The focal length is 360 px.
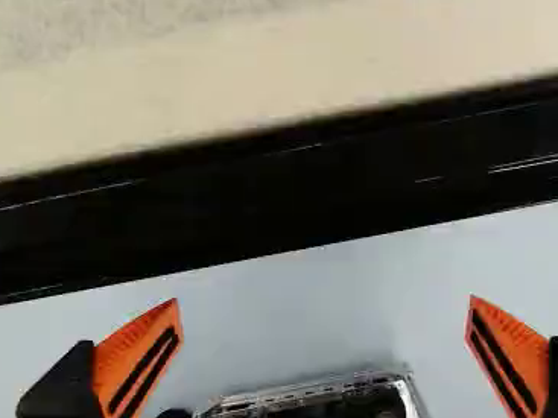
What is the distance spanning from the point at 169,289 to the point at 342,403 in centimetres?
53.1

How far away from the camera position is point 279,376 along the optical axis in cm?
95.7

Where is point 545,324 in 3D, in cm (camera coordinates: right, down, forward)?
(68.6, 29.8, 84.9)

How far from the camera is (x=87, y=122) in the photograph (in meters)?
0.13

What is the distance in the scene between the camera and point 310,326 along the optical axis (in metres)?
0.94

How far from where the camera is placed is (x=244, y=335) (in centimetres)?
96.8

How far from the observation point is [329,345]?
0.94 m

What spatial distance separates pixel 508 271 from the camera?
33.33 inches

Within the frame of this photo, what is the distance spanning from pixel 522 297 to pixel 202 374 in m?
0.86

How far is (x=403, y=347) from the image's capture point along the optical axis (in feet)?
2.98

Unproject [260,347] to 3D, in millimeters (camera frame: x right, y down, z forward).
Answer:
(-45, 370, 964)

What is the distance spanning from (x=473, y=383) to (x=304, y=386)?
45.0 cm

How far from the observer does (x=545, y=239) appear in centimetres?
82.9

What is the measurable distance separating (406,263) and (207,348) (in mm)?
574
